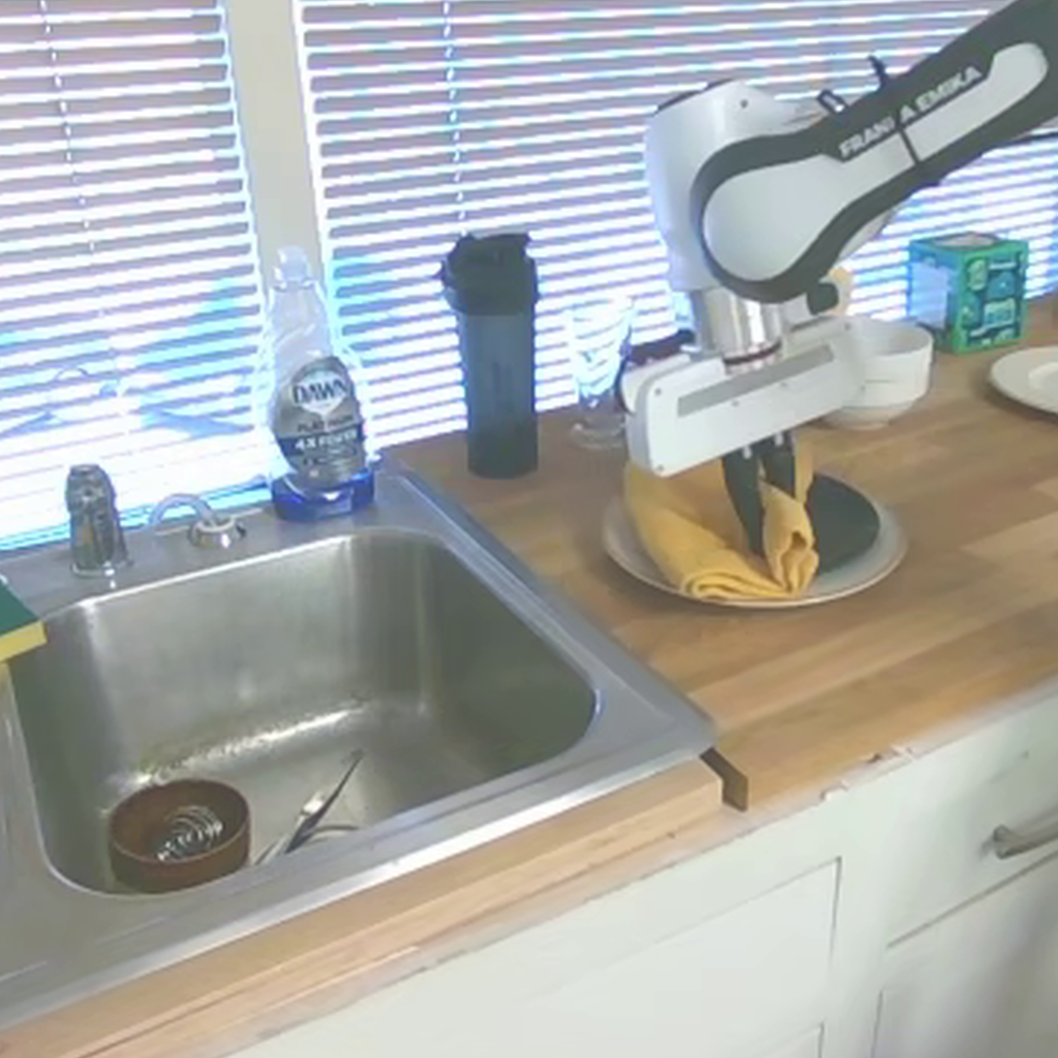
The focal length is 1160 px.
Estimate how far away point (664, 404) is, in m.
0.83
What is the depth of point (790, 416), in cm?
88.1
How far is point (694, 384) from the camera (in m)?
0.84
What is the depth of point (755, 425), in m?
0.87
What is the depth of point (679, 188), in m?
0.79
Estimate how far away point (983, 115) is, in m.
0.62
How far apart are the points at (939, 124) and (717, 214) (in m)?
0.13
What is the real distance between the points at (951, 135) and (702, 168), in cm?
19.6
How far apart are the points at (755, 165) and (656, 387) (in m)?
0.19
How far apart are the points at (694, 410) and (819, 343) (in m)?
0.12
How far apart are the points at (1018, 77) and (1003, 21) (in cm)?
2.9
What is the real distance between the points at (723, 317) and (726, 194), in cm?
14.1
